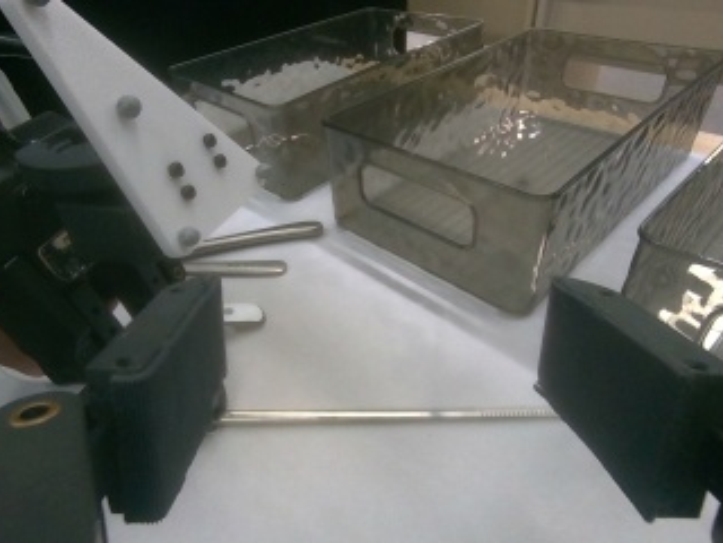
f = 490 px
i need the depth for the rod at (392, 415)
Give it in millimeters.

Roughly 227 millimeters.

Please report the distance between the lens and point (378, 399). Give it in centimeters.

Its depth is about 23.5 centimeters.

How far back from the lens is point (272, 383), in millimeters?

The camera is 245 millimeters from point (272, 383).

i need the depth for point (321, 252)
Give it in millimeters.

Estimated at 328 millimeters.

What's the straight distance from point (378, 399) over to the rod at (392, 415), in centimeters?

Estimated: 1.1 centimeters.

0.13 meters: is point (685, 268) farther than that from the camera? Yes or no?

Yes.

